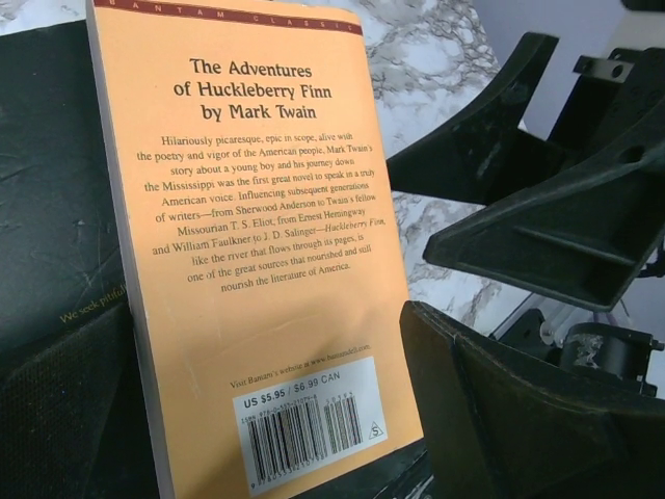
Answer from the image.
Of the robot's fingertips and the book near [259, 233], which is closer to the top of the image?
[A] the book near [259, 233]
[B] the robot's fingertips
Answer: A
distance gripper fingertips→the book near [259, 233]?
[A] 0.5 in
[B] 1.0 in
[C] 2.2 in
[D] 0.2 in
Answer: B
